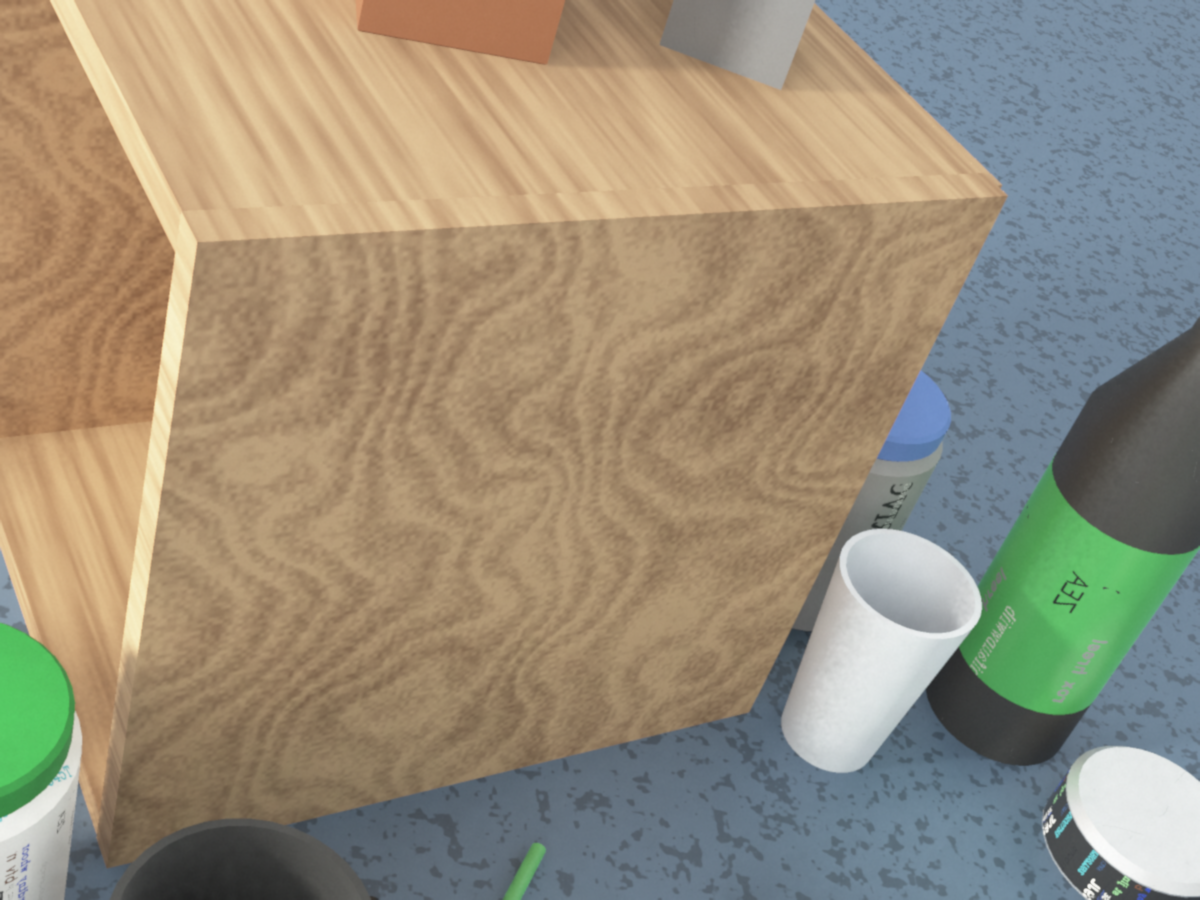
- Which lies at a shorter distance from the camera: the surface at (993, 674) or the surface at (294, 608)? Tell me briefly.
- It looks like the surface at (294, 608) is nearer.
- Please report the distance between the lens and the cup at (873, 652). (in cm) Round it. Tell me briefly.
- 74 cm.
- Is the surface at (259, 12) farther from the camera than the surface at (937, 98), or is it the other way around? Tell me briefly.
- That would be the surface at (937, 98).
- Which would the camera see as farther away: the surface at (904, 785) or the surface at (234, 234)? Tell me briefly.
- The surface at (904, 785), it's more distant.
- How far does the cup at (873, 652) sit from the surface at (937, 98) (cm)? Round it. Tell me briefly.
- About 78 cm, straight-line.
